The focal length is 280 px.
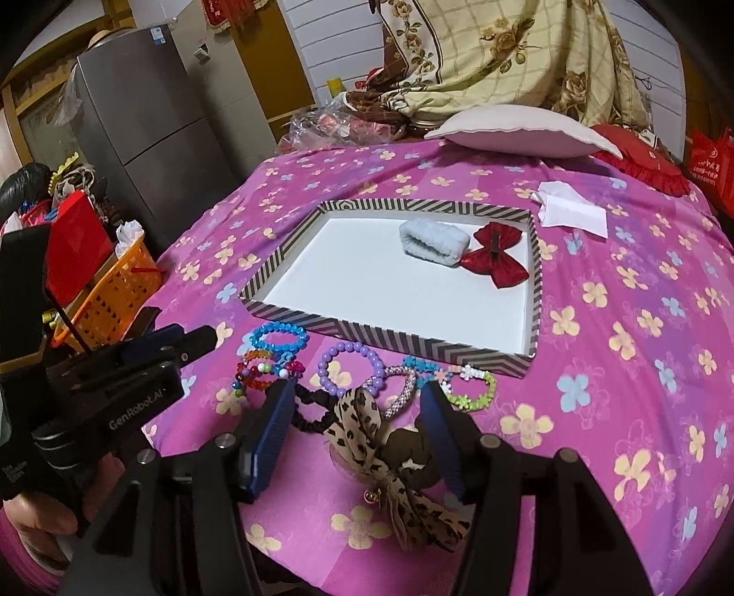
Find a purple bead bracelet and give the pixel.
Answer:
(350, 369)

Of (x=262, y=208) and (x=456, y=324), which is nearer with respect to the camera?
(x=456, y=324)

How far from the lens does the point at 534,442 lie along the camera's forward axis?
173 mm

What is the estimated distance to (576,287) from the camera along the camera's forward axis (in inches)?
9.65

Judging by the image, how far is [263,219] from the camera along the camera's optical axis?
569 mm

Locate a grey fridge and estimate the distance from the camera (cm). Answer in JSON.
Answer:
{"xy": [151, 132], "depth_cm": 83.3}

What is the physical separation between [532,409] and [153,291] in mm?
686

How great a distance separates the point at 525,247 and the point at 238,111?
173.9 cm

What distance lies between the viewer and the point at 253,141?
1429mm

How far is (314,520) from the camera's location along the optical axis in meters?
0.180

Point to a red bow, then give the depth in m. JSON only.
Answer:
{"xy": [496, 257], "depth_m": 0.289}

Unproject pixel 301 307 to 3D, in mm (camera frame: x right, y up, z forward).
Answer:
(-65, 8, 344)

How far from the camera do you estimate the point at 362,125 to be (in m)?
0.809

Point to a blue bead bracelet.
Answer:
[279,339]

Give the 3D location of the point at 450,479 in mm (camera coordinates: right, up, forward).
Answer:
(29, -50, 70)

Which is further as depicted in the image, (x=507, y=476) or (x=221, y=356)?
(x=221, y=356)

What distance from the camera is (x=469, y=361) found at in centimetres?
22.1

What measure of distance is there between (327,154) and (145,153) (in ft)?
2.900

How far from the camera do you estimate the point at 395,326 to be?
0.941 ft

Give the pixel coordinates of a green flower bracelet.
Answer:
(472, 390)

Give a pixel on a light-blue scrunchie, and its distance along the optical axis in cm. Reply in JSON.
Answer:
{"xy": [434, 242], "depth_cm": 30.7}

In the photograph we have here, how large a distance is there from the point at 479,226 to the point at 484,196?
4.17 inches

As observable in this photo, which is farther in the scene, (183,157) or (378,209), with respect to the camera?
(183,157)
